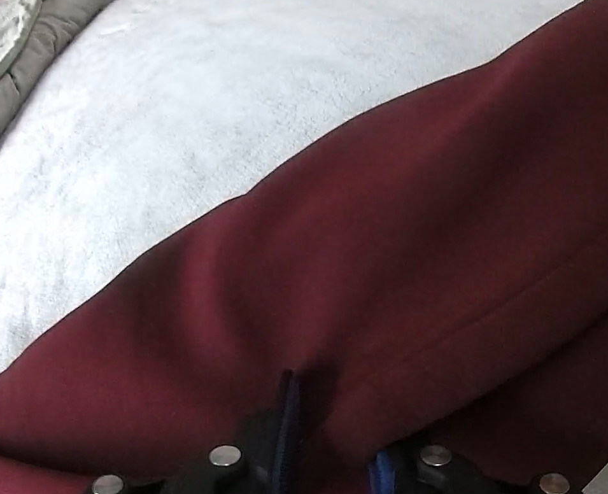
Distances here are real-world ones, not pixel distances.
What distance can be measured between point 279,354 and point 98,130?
387 millimetres

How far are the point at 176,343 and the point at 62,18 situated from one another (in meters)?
1.088

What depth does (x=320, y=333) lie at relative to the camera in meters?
0.132

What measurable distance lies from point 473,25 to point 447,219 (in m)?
0.182

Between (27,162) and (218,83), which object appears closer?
(218,83)

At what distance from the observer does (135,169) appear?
295mm

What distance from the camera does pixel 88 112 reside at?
45.2cm

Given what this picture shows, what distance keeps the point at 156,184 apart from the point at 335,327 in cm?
19.3

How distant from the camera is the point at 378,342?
0.401 ft

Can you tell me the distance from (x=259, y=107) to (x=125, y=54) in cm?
44.3

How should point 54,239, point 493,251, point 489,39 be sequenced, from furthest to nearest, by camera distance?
point 54,239 → point 489,39 → point 493,251

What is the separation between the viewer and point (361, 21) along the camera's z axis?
277mm

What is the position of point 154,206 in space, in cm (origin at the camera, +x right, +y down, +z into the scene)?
(-10.1, -2.8, 25.0)

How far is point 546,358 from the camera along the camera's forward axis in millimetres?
108

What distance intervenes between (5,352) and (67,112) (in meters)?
0.412

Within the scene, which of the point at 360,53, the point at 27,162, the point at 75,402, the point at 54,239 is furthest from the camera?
the point at 27,162

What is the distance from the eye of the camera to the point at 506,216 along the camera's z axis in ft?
0.416

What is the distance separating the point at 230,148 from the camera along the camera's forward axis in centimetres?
24.6

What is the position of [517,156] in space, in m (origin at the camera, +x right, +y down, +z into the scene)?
(0.083, -0.037, 0.134)

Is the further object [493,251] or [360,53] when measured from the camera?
[360,53]

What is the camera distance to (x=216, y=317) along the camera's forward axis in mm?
149

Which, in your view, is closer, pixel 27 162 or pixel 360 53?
pixel 360 53

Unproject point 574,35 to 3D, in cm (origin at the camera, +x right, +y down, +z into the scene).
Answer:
(13.9, -11.7, 14.8)
